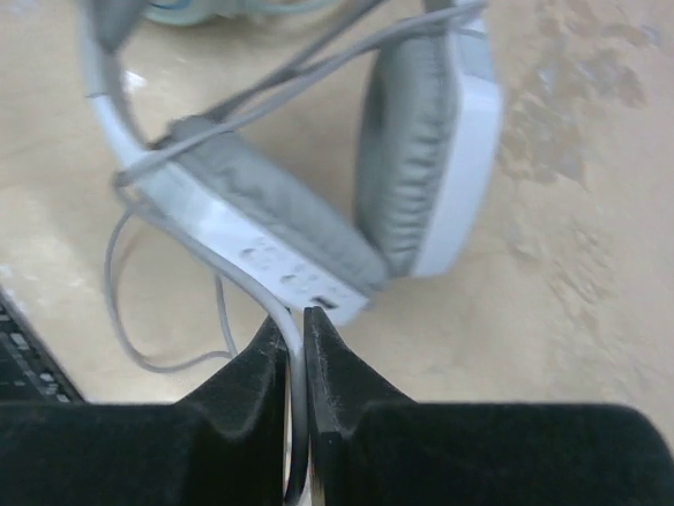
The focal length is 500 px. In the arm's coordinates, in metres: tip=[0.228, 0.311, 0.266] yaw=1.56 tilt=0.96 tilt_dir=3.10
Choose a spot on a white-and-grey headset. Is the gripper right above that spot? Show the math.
White-and-grey headset: at (308, 260)
Where the gripper would land: (283, 301)
Offset right in the image ≈ 0.008 m
Offset up in the image ≈ 0.020 m
Image right, in the arm's axes = (cos(yaw), sin(yaw)) = (cos(1.56), sin(1.56)) = (0.011, 1.000)
Image up, in the arm's axes = (-sin(yaw), cos(yaw)) = (-1.000, 0.011)
Move = offset right * image right + offset up * image up = 0.008 * (0.011, 1.000) + 0.020 * (-1.000, 0.011) = (-0.020, 0.008) m
Target = tip + move = (0.228, 0.311) + (-0.020, 0.008) = (0.208, 0.319) m
Distance to move = sqrt((-0.020)^2 + 0.008^2) = 0.022 m
Lined up (within 0.02 m)? 0.022 >= 0.02, so no
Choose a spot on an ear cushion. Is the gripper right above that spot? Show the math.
Ear cushion: at (410, 104)
Where the gripper would land: (283, 301)
Offset right in the image ≈ 0.049 m
Offset up in the image ≈ 0.085 m
Image right, in the arm's axes = (cos(yaw), sin(yaw)) = (cos(1.56), sin(1.56)) = (0.011, 1.000)
Image up, in the arm's axes = (-sin(yaw), cos(yaw)) = (-1.000, 0.011)
Move = offset right * image right + offset up * image up = 0.049 * (0.011, 1.000) + 0.085 * (-1.000, 0.011) = (-0.084, 0.050) m
Target = tip + move = (0.228, 0.311) + (-0.084, 0.050) = (0.144, 0.361) m
Distance to move = sqrt((-0.084)^2 + 0.050^2) = 0.098 m
Lined up (within 0.02 m)? 0.098 >= 0.02, so no
